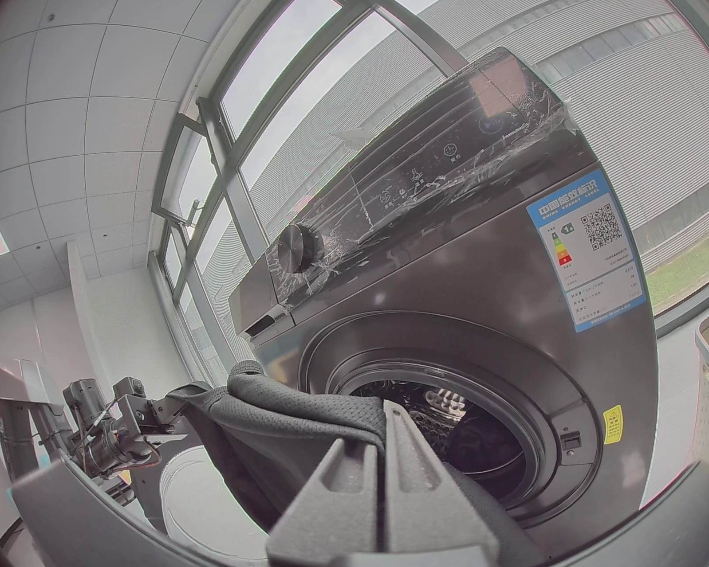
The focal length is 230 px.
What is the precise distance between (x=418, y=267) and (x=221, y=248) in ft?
6.87

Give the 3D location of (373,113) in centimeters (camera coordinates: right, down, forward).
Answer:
(7.6, -79.8, 92.7)

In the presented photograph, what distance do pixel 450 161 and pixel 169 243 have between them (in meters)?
3.60

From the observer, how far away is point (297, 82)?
3.485 feet

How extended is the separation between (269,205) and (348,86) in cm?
85.9

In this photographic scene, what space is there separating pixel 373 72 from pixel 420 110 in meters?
1.11

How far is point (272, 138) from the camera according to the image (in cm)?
128.3

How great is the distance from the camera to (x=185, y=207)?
83.14 inches

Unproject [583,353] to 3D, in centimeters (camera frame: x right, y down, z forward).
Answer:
(18.6, 5.9, 13.0)

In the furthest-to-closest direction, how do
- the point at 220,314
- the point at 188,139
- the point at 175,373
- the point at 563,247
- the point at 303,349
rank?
the point at 175,373 → the point at 220,314 → the point at 188,139 → the point at 303,349 → the point at 563,247

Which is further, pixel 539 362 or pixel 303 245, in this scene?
pixel 303 245

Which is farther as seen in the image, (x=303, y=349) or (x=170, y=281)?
(x=170, y=281)

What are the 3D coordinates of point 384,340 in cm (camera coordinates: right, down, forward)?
(3.3, 6.4, 25.3)

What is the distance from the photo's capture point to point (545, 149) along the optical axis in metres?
0.11

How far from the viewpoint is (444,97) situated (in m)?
0.15

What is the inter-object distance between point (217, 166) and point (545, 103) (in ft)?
6.26

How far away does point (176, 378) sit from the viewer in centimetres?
272.5

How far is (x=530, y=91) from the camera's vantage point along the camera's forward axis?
0.10m

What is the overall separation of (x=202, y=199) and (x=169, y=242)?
1371 millimetres

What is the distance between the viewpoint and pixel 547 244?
133 millimetres

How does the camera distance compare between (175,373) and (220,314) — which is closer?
(220,314)

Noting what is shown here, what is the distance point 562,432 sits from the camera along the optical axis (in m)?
0.15

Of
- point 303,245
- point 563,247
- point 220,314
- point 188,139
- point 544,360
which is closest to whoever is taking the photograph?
point 563,247
